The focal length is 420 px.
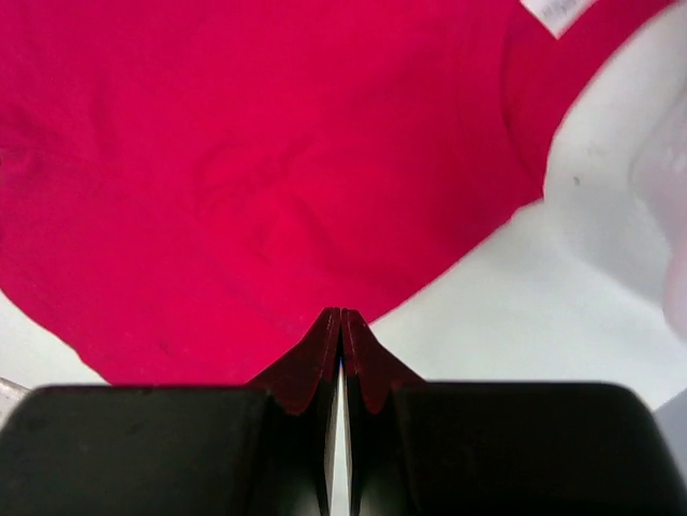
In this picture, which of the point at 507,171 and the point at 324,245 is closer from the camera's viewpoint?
the point at 507,171

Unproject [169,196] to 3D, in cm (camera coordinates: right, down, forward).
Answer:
(-9.4, -3.3, 23.3)

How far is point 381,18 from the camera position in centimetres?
19.0

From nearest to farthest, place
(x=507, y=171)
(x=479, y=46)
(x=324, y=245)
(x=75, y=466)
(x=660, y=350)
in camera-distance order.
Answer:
1. (x=75, y=466)
2. (x=479, y=46)
3. (x=507, y=171)
4. (x=324, y=245)
5. (x=660, y=350)

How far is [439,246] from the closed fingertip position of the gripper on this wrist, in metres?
0.11

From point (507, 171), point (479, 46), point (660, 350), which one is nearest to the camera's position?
point (479, 46)

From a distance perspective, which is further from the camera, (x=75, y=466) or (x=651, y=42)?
(x=651, y=42)

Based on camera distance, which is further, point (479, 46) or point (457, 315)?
point (457, 315)

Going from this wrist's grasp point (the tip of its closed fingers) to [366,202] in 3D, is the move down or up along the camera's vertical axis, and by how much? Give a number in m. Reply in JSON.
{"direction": "up", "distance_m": 0.050}

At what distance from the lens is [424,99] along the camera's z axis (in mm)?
205

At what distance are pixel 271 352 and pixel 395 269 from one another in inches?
4.03

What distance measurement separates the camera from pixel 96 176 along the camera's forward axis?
22.9 cm

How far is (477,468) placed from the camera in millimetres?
29

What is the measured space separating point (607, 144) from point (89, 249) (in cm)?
29.5

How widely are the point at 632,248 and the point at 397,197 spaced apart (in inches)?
5.55

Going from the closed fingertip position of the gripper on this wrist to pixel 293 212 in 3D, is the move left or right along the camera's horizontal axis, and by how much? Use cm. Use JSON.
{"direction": "left", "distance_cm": 2.6}

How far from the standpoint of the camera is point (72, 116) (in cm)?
21.4

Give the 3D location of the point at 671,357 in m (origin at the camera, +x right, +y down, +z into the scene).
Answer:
(0.220, 0.067, 0.277)

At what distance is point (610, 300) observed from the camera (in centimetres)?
25.8

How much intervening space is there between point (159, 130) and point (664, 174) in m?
0.26

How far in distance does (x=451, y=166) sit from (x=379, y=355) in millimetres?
151

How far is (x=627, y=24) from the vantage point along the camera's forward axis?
7.38 inches

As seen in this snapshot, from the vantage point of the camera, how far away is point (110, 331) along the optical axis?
0.28 metres

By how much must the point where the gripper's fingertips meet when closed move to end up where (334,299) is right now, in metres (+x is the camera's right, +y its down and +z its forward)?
(-0.003, 0.006, 0.113)

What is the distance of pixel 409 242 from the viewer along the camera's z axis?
0.795ft

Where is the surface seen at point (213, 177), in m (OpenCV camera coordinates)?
(-0.068, -0.042, 0.227)

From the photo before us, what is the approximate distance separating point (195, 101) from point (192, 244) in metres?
0.08
